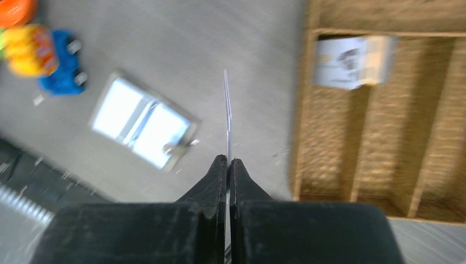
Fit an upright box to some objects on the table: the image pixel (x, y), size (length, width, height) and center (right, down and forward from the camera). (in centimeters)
colorful toy car: [31, 50], [9.4, 5.3, 7.6], [-26.6, -10.1, 34.6] cm

